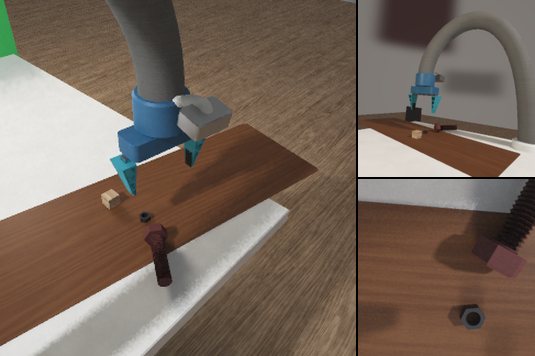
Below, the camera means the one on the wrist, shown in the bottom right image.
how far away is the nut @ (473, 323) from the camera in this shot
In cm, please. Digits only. 20.8
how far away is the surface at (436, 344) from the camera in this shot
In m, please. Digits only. 0.215
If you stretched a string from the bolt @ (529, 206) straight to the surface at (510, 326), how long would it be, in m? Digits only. 0.093
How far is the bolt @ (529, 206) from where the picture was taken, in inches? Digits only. 6.9
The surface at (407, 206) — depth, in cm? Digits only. 19.1
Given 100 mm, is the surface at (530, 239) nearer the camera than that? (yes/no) no
